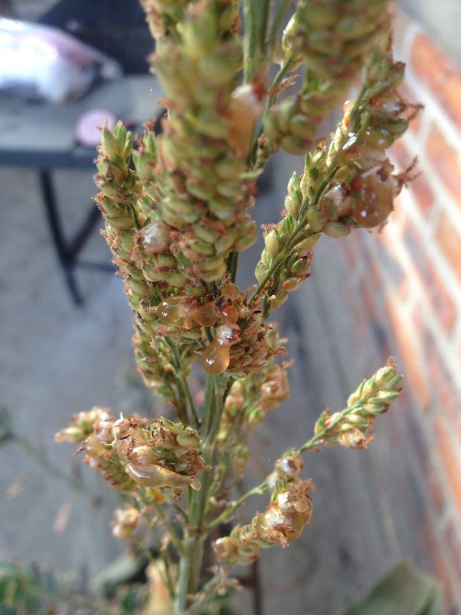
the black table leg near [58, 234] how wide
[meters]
roughly 0.03 m
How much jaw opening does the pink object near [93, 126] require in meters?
roughly 0.08 m
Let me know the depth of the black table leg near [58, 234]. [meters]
roughly 1.91 m
